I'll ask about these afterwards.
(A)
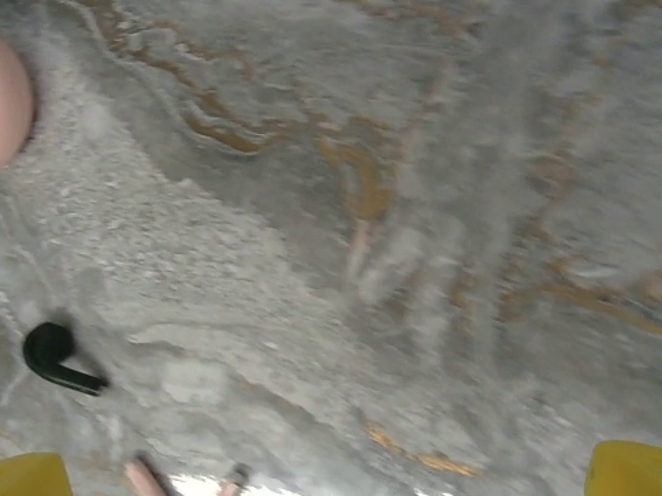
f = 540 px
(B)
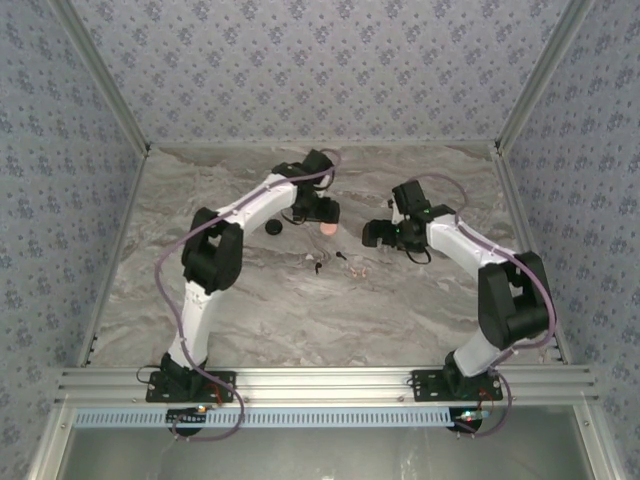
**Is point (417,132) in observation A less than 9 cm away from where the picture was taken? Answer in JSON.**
{"estimate": false}

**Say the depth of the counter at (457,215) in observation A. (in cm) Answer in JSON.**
{"estimate_cm": 14.8}

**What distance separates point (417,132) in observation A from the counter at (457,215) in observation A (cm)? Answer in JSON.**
{"estimate_cm": 2.6}

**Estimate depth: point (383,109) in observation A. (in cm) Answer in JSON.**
{"estimate_cm": 15.2}

